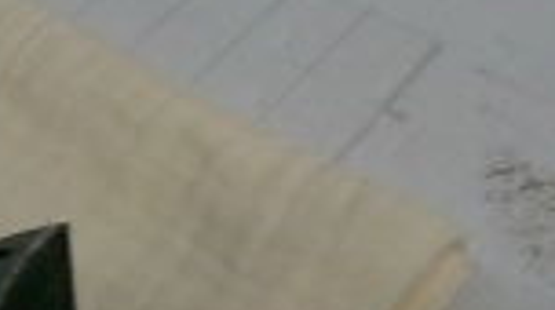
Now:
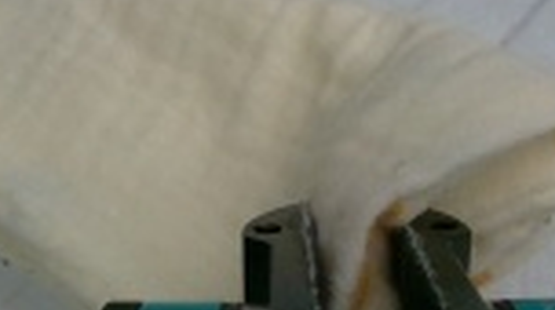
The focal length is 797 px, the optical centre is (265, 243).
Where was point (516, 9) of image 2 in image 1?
[404, 65]
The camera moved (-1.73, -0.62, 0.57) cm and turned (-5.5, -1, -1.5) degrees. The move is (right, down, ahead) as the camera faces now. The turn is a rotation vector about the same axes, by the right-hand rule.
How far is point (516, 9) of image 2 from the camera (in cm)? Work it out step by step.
Same point in image 1: (404, 65)
Lens distortion: small
Corrected for the turn = (404, 65) rotated by (5.5, 1, 1.5) degrees = (428, -14)
Parallax in x = 428 - 516 = -88 px
Pixels from centre = 428 - 265 = 163 px
Depth = (focal length * move right - pixels from centre * move ahead) / parallax = (797 * (-1.73) - 163 * 0.57) / (-88) = (-1378.81 - 92.91) / (-88) = -1471.72 / (-88) = 16.7 cm
